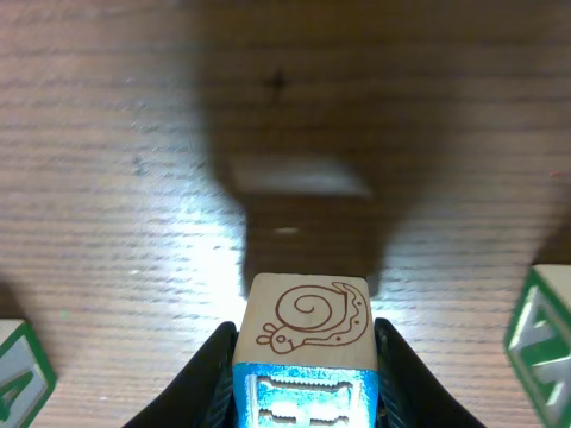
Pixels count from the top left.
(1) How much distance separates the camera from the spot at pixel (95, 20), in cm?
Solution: Its depth is about 7.6 centimeters.
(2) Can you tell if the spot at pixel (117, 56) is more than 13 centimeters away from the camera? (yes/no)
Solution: No.
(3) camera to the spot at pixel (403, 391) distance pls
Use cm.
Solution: 6.3 centimeters or so.
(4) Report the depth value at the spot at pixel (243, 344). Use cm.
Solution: About 8.1 centimeters from the camera.
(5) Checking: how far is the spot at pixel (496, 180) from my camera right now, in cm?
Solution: Around 8.5 centimeters.
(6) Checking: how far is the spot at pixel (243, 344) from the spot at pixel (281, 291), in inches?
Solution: The distance is about 0.7 inches.
